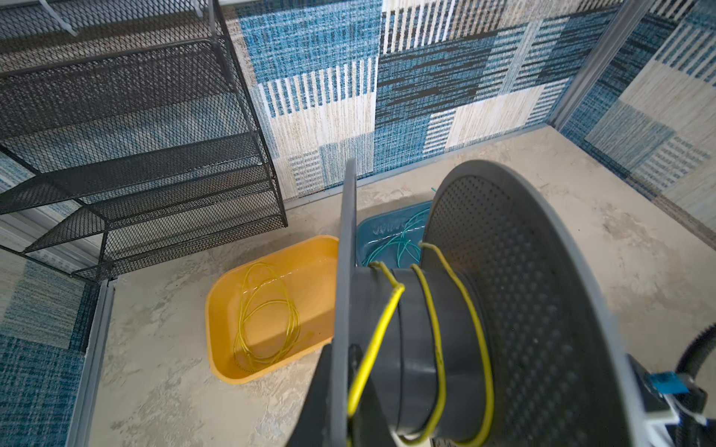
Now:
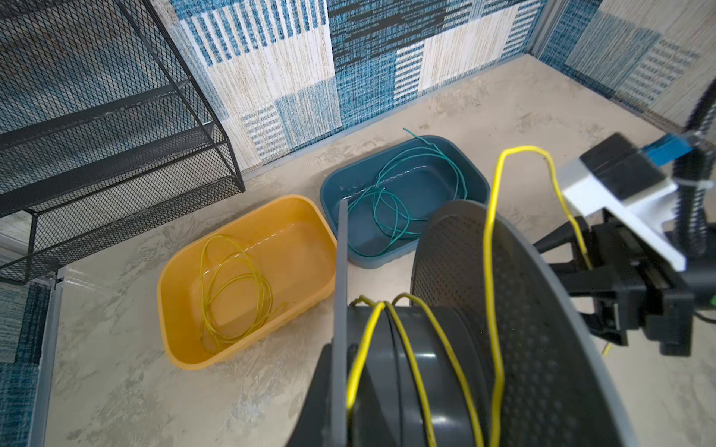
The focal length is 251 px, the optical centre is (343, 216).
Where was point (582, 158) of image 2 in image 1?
moved
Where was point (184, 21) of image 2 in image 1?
[260, 84]
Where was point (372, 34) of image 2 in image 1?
[411, 101]
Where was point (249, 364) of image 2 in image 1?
[275, 385]
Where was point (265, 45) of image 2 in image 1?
[321, 104]
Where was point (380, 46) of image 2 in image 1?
[416, 110]
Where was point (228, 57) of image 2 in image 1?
[289, 112]
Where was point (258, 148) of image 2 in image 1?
[298, 183]
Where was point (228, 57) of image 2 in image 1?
[288, 112]
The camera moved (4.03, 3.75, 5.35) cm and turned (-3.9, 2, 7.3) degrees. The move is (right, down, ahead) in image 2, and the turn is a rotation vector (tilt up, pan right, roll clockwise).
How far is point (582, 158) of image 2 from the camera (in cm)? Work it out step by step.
Match in image 1: it moved, so can't triangulate
Depth ≈ 17.8 cm
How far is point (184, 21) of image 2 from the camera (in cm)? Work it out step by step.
Match in image 1: (260, 84)
Lens distortion: small, but non-square pixels can throw off triangulation
Depth ≈ 34.1 cm
